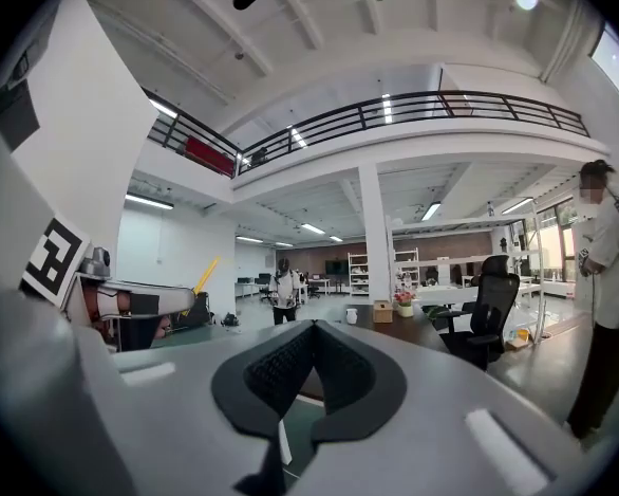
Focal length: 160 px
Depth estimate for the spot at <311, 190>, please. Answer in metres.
2.75 m.
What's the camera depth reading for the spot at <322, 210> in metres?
3.82 m.
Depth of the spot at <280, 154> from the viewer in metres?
2.51 m.
